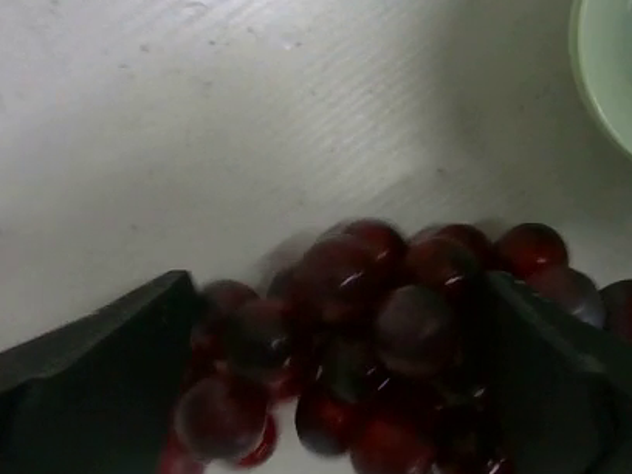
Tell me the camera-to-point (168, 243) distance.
About 16.1cm.

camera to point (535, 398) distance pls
About 10.4cm.

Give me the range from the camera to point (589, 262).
About 18.9cm.

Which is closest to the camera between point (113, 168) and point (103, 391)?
Point (103, 391).

